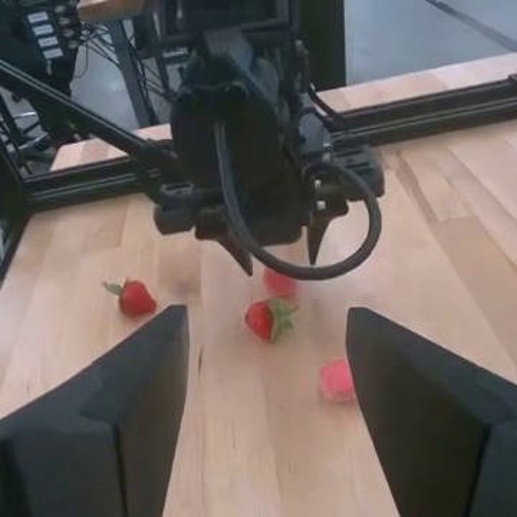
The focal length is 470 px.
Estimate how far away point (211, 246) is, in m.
0.512
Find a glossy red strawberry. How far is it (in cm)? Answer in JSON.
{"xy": [279, 287], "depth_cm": 43.2}
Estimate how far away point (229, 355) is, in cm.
40.0
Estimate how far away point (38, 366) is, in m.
0.429
